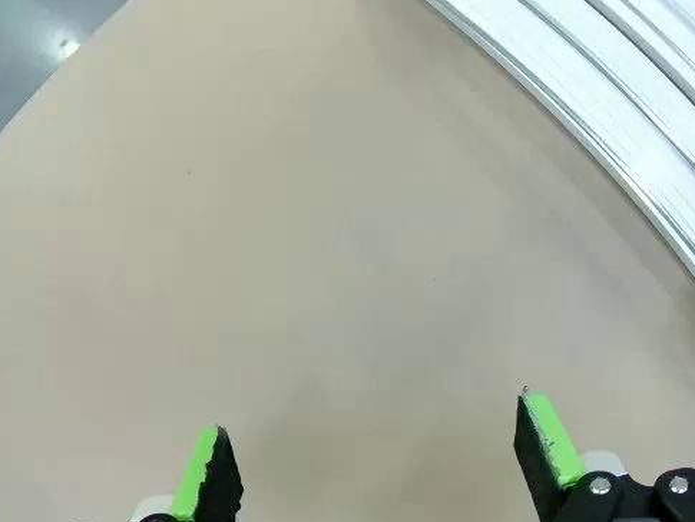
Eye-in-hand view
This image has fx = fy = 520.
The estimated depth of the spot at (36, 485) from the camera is 0.271 meters.
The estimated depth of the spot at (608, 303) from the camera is 0.230 meters.
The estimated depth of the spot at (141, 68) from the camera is 0.292 meters.
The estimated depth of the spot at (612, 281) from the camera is 0.230 meters.
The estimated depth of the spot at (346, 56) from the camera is 0.269 meters.
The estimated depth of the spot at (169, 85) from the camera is 0.286 meters.
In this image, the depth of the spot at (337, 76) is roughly 0.268 meters.
